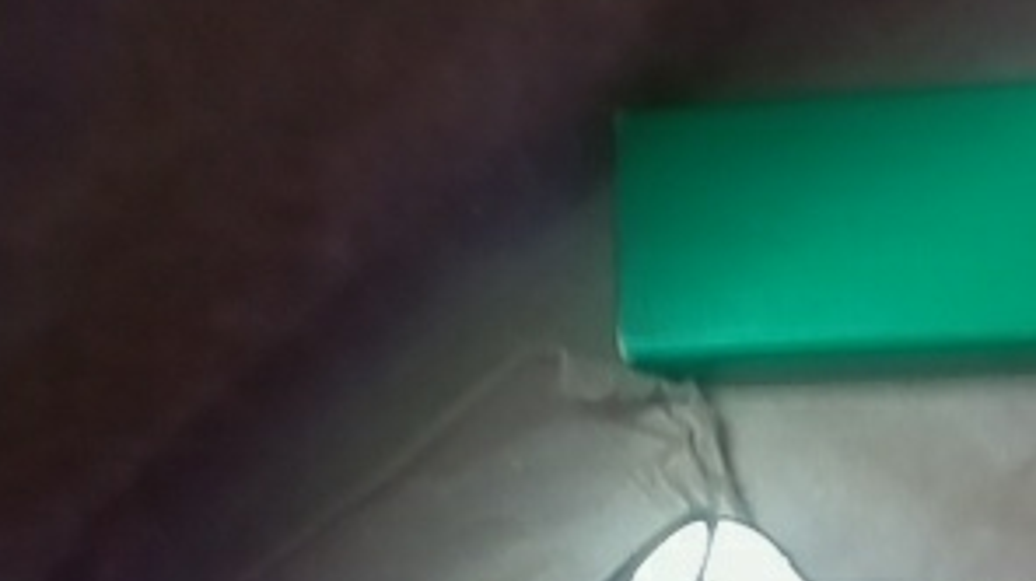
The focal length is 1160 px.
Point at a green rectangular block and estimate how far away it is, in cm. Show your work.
Position in the image: (974, 225)
Edge pixels: (904, 91), (917, 370)
Size in pixels = √((917 - 904)² + (370 - 91)²) = 279 px
Actual size ≈ 3.0 cm
Depth = focal length × actual size / size in pixels = 1160 × 3.0 / 279 = 12.5 cm
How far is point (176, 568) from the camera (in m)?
0.135
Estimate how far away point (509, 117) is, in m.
0.136
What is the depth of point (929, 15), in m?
0.139
